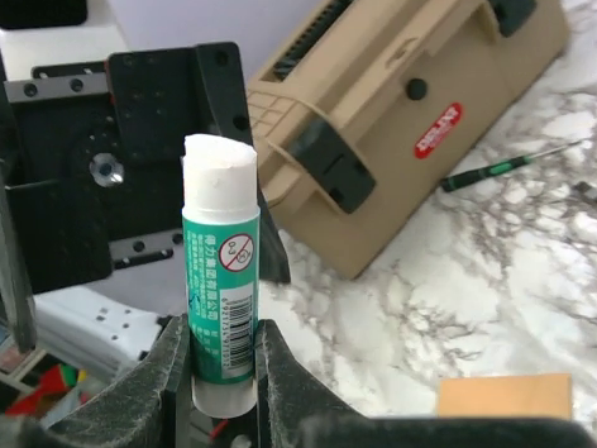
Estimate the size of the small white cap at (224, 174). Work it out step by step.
Real size: about 1.7 cm
Endpoints: (184, 174), (256, 174)
Size in the image = 256 - 184 = 72 px
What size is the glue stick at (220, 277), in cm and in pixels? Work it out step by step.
Real size: about 7.7 cm
Endpoints: (220, 137), (220, 418)
Size in the image = 418 - 137 = 281 px
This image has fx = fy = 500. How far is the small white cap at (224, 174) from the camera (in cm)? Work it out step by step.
Depth = focal length * real size / size in the image = 500 * 1.7 / 72 = 11.8 cm
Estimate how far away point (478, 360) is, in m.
0.455
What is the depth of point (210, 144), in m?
0.118
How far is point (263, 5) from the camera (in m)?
0.708
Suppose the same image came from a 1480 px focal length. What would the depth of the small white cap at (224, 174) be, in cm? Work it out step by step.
Depth = focal length * real size / size in the image = 1480 * 1.7 / 72 = 34.9 cm
